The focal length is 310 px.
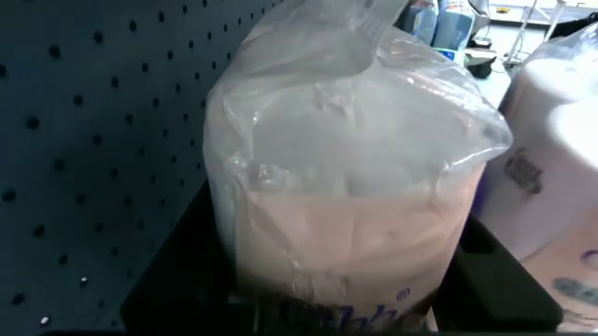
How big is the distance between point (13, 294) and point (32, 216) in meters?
0.038

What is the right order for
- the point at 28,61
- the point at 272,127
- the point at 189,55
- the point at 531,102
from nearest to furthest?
the point at 272,127 → the point at 28,61 → the point at 531,102 → the point at 189,55

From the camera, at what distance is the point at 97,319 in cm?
19.3

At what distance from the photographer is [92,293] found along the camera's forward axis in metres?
0.185

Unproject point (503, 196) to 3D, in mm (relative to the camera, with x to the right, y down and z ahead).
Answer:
(109, 13, 160)

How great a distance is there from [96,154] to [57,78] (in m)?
0.043

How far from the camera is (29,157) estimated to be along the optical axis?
0.138 meters

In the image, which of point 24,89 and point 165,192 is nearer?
point 24,89

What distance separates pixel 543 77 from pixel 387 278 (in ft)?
0.585

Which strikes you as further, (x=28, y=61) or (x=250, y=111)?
(x=28, y=61)

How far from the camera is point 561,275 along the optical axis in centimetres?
14.2

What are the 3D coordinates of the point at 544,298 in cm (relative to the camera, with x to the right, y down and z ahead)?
(6.0, 3.1, 7.3)

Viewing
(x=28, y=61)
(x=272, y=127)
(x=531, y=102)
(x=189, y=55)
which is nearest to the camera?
(x=272, y=127)

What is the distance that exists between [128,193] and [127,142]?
0.034 meters

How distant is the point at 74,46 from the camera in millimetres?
147

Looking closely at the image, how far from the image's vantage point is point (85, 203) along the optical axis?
0.168 m

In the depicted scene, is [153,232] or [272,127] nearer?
[272,127]

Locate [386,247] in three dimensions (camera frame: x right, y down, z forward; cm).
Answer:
(2.1, 1.8, 7.2)

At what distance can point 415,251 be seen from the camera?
0.244 ft

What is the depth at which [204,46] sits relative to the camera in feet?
0.775

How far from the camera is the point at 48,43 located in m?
0.137

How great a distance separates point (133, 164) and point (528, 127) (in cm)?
23.3

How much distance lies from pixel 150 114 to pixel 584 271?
0.249m
